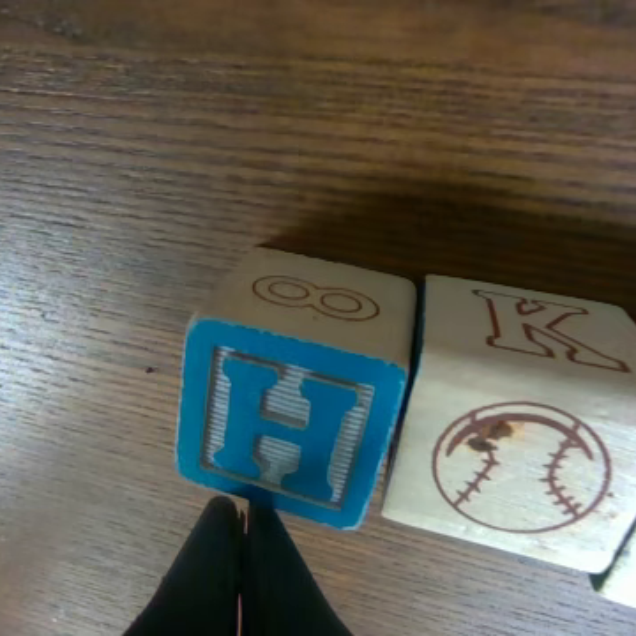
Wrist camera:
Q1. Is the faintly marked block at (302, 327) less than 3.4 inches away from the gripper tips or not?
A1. yes

